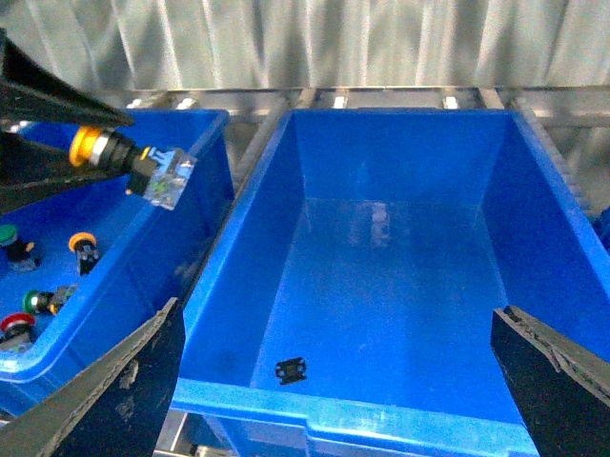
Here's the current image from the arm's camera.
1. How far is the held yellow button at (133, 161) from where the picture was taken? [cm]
23.7 cm.
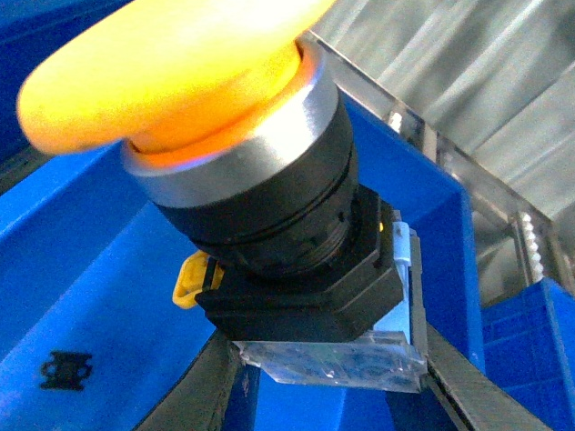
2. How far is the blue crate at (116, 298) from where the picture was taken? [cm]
35.0 cm.
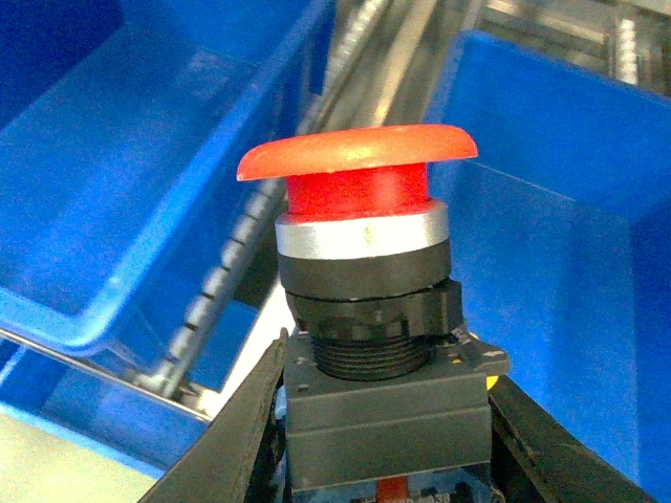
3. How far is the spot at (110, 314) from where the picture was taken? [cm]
24.4 cm.
